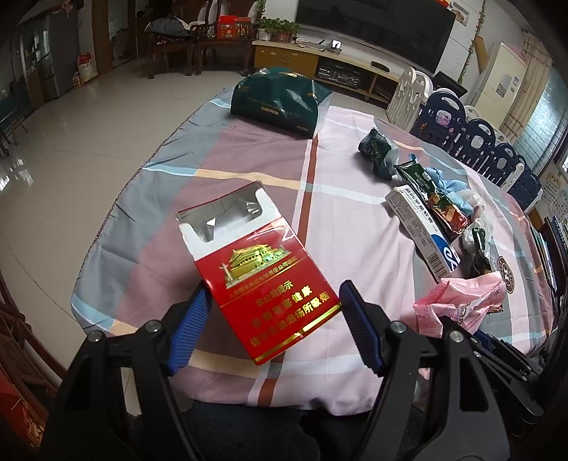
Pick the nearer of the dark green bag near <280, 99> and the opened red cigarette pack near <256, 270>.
the opened red cigarette pack
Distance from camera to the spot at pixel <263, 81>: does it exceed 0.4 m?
nope
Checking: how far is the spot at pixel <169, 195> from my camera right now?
about 0.228 m
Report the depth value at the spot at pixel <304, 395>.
about 0.125 m
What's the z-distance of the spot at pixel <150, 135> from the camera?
about 1.129 m
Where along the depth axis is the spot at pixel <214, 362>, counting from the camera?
about 0.142 m
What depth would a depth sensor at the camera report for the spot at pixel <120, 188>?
about 0.870 m
